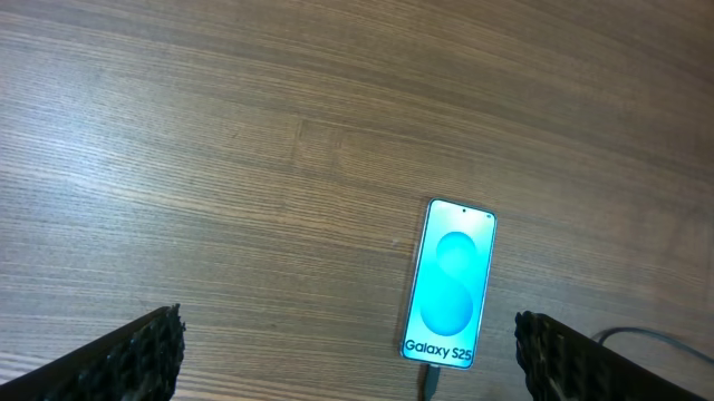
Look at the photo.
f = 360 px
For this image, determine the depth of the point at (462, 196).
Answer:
350 millimetres
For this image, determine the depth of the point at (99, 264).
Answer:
276 millimetres
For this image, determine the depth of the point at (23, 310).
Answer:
262 millimetres
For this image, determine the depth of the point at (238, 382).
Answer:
289 millimetres
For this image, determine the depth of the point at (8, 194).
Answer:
268 millimetres
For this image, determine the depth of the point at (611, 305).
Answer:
375 millimetres
